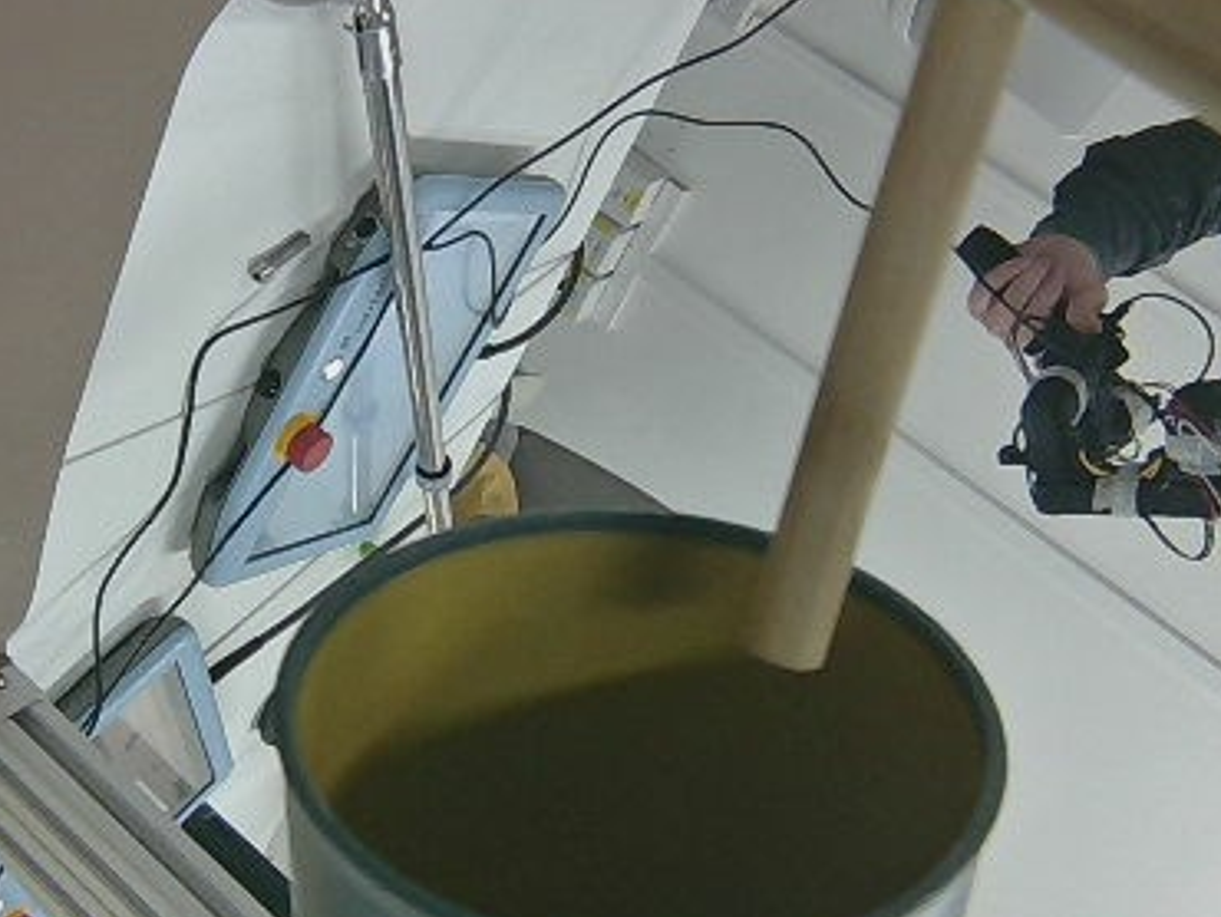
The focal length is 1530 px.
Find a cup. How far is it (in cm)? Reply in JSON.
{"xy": [635, 879], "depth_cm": 21.6}
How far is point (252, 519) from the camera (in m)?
0.95
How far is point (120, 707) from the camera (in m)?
0.99
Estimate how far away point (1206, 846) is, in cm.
236.1
